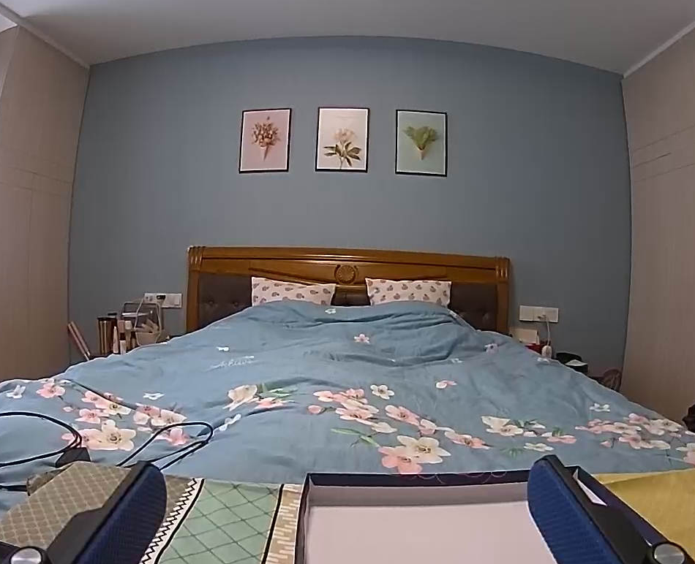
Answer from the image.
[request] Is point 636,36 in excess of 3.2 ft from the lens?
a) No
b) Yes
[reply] b
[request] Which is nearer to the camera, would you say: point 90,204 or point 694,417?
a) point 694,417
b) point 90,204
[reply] a
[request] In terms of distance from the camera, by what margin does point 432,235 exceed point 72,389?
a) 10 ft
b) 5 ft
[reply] b
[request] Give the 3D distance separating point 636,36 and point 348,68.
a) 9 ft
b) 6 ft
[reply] b
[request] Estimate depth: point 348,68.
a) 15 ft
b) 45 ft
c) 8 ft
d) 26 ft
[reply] c
